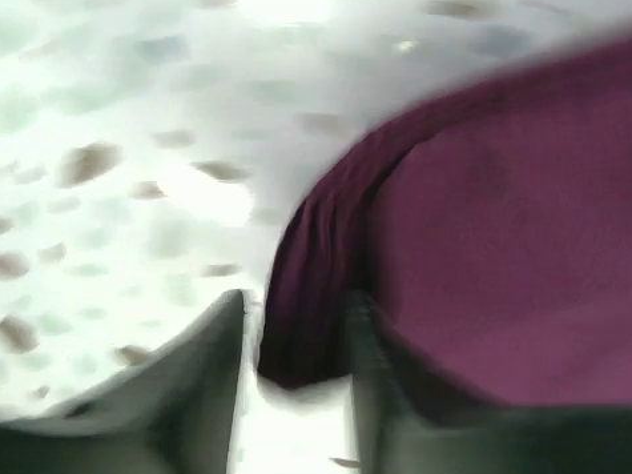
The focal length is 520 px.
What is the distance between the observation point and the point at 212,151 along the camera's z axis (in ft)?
0.75

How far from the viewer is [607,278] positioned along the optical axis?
8.52 inches

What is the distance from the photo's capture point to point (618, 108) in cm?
19.3

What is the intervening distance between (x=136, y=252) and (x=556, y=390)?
0.21 metres

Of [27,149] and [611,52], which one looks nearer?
[611,52]

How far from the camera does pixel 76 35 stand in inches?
8.34

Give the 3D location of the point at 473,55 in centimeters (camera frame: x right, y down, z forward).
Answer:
(6.4, -7.4, 20.7)

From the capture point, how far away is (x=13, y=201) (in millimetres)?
240

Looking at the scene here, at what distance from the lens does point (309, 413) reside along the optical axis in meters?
0.28

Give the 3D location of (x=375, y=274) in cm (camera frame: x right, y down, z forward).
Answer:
(2.5, 1.6, 21.9)

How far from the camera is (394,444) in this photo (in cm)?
6.7

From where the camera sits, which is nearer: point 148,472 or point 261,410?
point 148,472

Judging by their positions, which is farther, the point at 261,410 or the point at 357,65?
the point at 261,410

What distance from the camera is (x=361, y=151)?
21.5cm

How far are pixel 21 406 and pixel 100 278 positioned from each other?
0.304ft

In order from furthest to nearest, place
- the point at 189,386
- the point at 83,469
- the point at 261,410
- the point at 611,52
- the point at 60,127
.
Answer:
the point at 261,410, the point at 60,127, the point at 611,52, the point at 189,386, the point at 83,469

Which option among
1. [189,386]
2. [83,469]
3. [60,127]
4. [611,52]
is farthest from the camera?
[60,127]

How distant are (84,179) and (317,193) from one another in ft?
0.35

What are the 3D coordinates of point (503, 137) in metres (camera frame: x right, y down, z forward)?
(0.073, -0.039, 0.199)

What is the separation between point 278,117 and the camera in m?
0.22

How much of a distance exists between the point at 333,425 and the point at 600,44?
0.22 m

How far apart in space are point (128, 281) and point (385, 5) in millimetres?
171

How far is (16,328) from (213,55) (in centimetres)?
17.1
